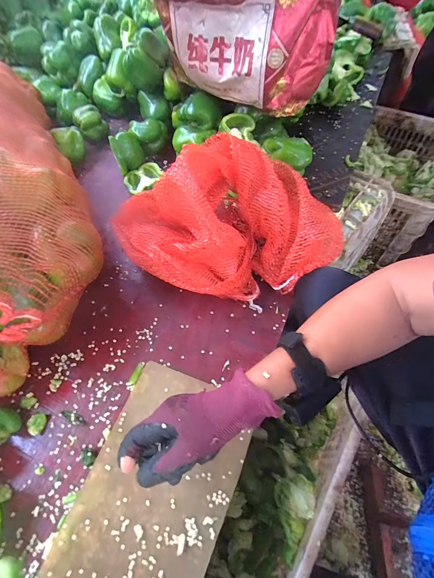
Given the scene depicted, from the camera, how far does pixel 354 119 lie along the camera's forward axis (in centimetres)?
72.0

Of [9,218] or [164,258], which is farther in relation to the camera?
[164,258]

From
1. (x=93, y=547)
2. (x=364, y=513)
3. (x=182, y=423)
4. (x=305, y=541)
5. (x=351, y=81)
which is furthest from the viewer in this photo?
(x=351, y=81)

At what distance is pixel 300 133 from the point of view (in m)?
0.698

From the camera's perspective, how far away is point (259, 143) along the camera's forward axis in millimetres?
628

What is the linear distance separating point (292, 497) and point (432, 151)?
1024 millimetres

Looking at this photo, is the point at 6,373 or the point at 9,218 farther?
the point at 6,373

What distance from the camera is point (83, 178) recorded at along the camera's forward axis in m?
0.689

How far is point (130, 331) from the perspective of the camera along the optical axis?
1.567 ft

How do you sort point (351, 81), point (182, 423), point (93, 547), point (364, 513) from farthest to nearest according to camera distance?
1. point (351, 81)
2. point (364, 513)
3. point (93, 547)
4. point (182, 423)

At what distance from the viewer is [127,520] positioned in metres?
0.350

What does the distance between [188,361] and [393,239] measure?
0.685 m

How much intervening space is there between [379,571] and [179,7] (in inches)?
42.58

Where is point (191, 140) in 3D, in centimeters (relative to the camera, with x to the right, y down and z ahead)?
(-5.5, -31.5, 60.0)

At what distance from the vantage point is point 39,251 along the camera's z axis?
0.361 meters

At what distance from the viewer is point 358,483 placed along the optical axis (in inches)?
24.65

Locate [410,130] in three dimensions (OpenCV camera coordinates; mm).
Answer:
(601, -494, 878)

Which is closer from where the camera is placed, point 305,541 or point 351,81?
point 305,541

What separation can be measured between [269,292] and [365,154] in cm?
60.7

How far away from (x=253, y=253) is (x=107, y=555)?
470 mm

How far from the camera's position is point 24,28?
2.493 ft

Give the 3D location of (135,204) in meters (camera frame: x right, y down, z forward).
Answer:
(-0.150, -0.155, 0.517)

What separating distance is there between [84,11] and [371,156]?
0.895m
